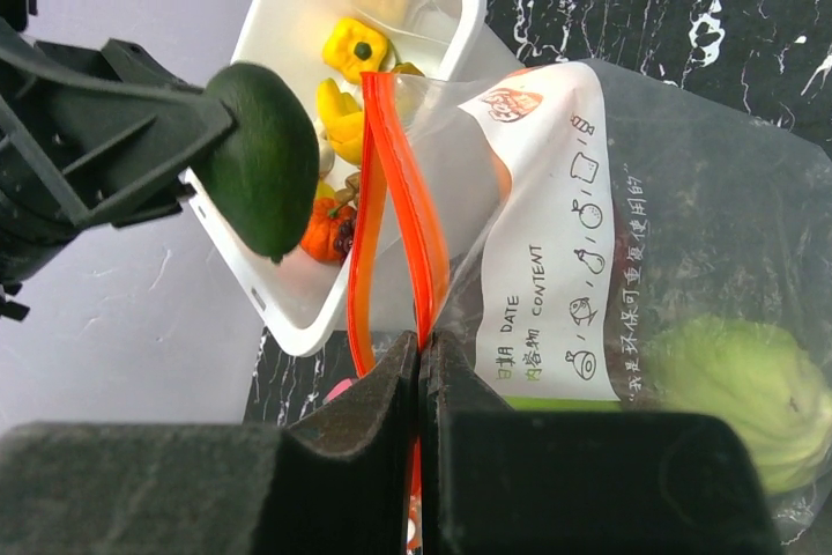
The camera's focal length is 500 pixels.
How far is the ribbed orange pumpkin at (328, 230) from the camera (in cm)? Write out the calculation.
Real span ≈ 6.9 cm
Endpoints: (318, 260), (338, 204)
Span in pixels = √((338 − 318)² + (260 − 204)²) = 59 px
Distance from the camera = focal length × real span / span in pixels = 500 × 6.9 / 59 = 58.5 cm
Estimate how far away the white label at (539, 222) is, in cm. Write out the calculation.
Real span ≈ 11.6 cm
Endpoints: (531, 72), (550, 397)
Span in pixels = √((550 − 531)² + (397 − 72)²) = 326 px
Distance from the camera = focal length × real span / span in pixels = 500 × 11.6 / 326 = 17.8 cm
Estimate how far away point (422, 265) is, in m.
0.135
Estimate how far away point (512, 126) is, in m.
0.168
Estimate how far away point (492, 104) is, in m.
0.174
